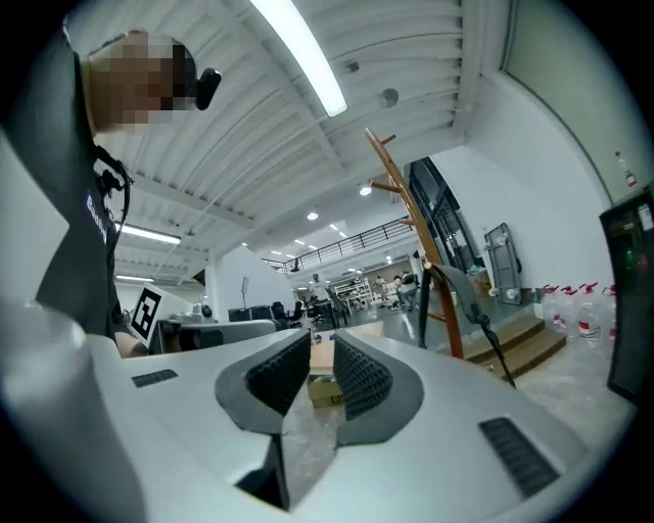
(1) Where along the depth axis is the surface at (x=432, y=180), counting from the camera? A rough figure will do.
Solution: 3.4 meters.
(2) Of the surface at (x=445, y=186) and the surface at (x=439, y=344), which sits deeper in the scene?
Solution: The surface at (x=445, y=186).
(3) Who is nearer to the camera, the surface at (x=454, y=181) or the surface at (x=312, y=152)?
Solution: The surface at (x=312, y=152).
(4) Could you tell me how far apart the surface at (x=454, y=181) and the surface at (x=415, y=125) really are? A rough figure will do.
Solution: 1.5 meters.
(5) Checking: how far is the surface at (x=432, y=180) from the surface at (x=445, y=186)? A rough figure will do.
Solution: 0.7 meters.
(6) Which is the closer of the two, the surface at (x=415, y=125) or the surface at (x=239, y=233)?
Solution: The surface at (x=415, y=125).
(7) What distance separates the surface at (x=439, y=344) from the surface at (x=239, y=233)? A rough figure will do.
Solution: 3.8 meters.
